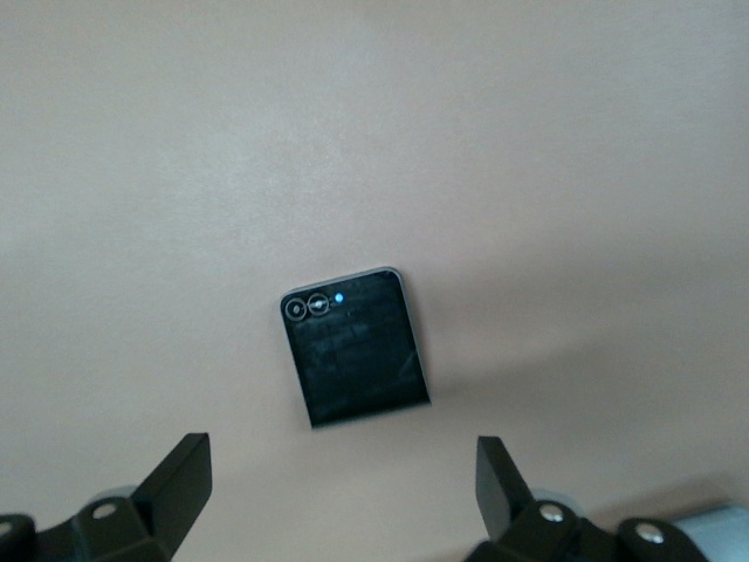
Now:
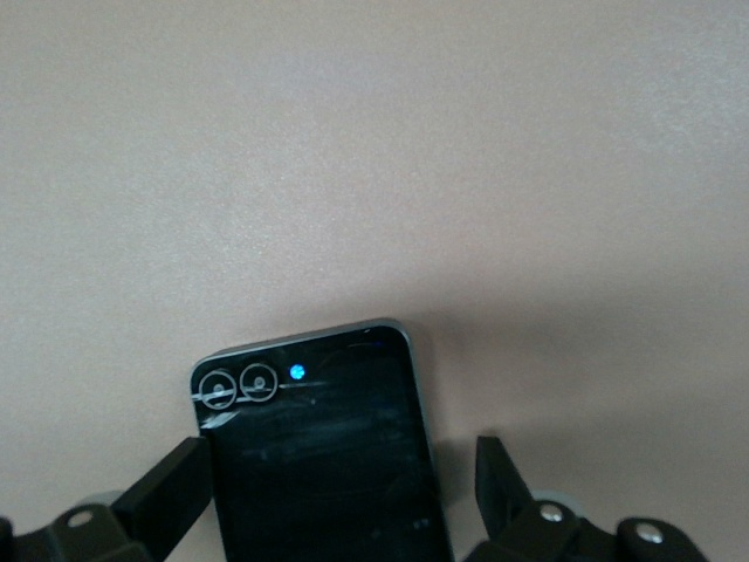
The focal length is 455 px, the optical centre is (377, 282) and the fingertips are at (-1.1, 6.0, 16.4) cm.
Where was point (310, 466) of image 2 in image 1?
[350, 353]
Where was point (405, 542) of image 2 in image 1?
[403, 389]
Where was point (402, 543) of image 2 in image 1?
[401, 390]
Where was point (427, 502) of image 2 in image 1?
[415, 369]
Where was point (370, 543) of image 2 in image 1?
[385, 391]
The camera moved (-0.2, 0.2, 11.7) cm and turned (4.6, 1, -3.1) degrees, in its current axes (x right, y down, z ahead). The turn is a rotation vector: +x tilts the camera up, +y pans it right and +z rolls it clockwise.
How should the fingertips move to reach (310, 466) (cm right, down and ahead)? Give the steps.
Match in image 1: (350, 353)
Lens distortion: small
Corrected for the turn = (350, 353) rotated by (-4.6, -1, 3.1) degrees = (337, 389)
Disparity in y = 389 - 466 = -77 px
Pixels from centre = 389 - 282 = 107 px
Depth = (focal length · move down - pixels from centre · move ahead) / disparity = (455 · 0.2 - 107 · 11.7) / (-77) = (91 - 1251.9) / (-77) = -1160.9 / (-77) = 15.1 cm
Right of the camera = (x - centre x) · depth / focal length = (310 - 377) · 15.1 / 455 = -2.2 cm
Down from the camera = (y - centre y) · depth / focal length = (466 - 282) · 15.1 / 455 = 6.1 cm
Offset = (right, down, depth) - fingertips = (-2.2, 6.1, 15.1) - (-1.1, 6.0, 16.4) = (-1.1, 0.1, -1.3) cm
If I closed now, would that point be between the fingertips? yes
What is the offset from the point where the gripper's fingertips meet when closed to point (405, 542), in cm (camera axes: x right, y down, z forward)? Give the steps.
Match in image 1: (403, 389)
Lens distortion: small
Corrected for the turn = (403, 389) rotated by (-4.6, -1, 3.1) degrees = (389, 429)
Disparity in y = 429 - 542 = -113 px
Pixels from centre = 429 - 282 = 147 px
Depth = (focal length · move down - pixels from centre · move ahead) / disparity = (455 · 0.2 - 147 · 11.7) / (-113) = (91 - 1719.9) / (-113) = -1628.9 / (-113) = 14.4 cm
Right of the camera = (x - centre x) · depth / focal length = (405 - 377) · 14.4 / 455 = 0.9 cm
Down from the camera = (y - centre y) · depth / focal length = (542 - 282) · 14.4 / 455 = 8.2 cm
Offset = (right, down, depth) - fingertips = (0.9, 8.2, 14.4) - (-1.1, 6.0, 16.4) = (2.0, 2.2, -2.0) cm
If I closed now, would that point be between the fingertips? no
